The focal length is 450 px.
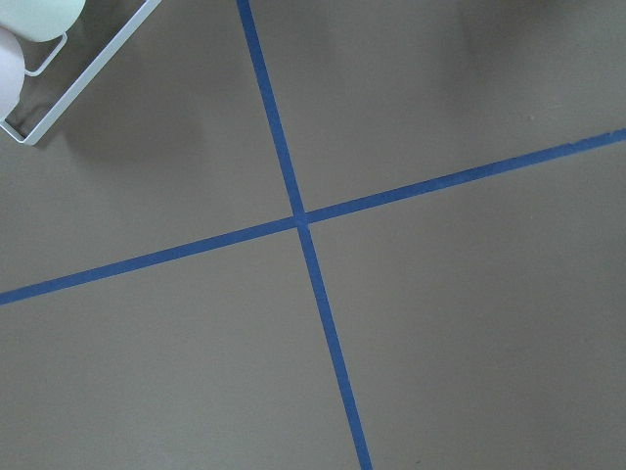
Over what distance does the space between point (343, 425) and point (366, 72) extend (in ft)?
0.973

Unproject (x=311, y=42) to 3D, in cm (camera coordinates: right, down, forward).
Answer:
(-0.2, -16.0, 37.2)

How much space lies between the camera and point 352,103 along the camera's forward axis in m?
0.374

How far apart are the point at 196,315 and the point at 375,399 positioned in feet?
0.552

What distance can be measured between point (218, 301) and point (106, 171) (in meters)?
0.143

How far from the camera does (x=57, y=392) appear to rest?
0.392 meters

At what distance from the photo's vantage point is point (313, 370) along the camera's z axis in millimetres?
387

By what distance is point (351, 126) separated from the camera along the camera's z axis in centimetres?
37.5

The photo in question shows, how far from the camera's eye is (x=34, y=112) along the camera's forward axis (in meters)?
0.378

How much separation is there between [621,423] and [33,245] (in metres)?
0.522

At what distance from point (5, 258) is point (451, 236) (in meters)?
0.378

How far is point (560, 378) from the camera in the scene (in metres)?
0.384

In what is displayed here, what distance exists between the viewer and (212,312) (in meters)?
0.386

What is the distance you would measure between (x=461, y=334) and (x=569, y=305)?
0.307 feet

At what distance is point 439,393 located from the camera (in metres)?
0.387

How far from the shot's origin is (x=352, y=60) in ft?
1.222

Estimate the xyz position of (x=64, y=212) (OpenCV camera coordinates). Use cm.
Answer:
(-21.0, -2.1, 38.4)

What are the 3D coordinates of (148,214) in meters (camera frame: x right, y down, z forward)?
(-0.139, -0.019, 0.382)
